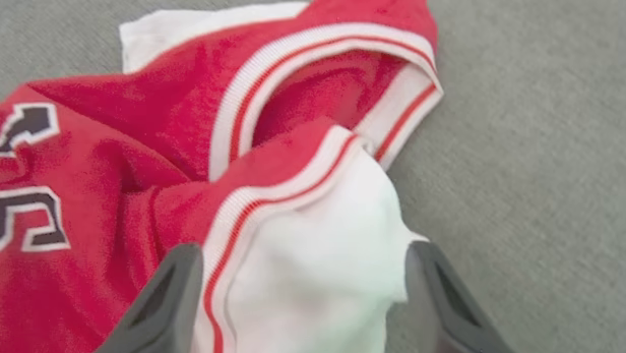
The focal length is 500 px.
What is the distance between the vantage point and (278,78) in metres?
0.177

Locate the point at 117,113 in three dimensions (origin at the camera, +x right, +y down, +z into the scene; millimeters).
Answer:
(-68, -22, 172)

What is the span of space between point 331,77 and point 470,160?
0.073 meters

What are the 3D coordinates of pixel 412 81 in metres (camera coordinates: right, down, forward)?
(0.043, -0.041, 0.220)

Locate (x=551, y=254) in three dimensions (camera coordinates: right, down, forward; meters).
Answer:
(0.094, 0.031, 0.204)

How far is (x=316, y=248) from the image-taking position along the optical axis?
142 mm

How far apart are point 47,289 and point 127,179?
4.2 cm

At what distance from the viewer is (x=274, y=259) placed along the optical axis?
0.143m

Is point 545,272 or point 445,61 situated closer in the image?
point 545,272

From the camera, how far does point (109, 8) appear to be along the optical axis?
0.280m

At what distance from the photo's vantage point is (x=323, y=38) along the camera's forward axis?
0.186 metres

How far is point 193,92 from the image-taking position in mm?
179

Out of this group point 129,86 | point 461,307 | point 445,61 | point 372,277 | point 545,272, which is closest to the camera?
point 461,307

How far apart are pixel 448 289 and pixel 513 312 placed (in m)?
0.122

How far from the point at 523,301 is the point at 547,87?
100mm

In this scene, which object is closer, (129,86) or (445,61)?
(129,86)

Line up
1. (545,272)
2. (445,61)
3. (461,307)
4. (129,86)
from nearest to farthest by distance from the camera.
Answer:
(461,307) < (129,86) < (545,272) < (445,61)

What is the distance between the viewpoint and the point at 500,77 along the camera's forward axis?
23.9 centimetres

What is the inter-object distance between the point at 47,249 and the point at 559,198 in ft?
0.632

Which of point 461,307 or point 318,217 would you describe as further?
point 318,217

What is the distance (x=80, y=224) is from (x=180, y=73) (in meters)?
0.062

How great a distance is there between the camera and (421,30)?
0.710 ft

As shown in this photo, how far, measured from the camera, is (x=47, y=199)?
0.482 ft
